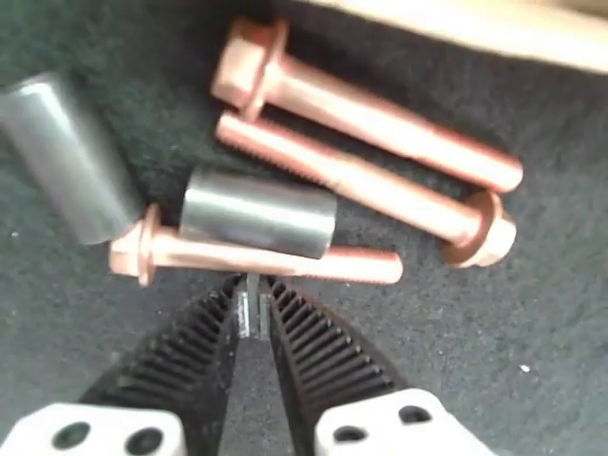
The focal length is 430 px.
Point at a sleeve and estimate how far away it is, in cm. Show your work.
Location: (258, 214)
Edge pixels: (184, 201), (335, 226)
Size in pixels = sqrt((335 - 184)^2 + (226 - 201)^2) = 153 px
Physical size ≈ 3.9 cm
Depth = focal length * physical size / size in pixels = 430 * 3.9 / 153 = 11.0 cm
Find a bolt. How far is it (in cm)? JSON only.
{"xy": [257, 259], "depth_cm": 12.0}
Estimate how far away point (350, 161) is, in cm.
11.3
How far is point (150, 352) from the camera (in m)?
0.09
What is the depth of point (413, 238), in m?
0.14
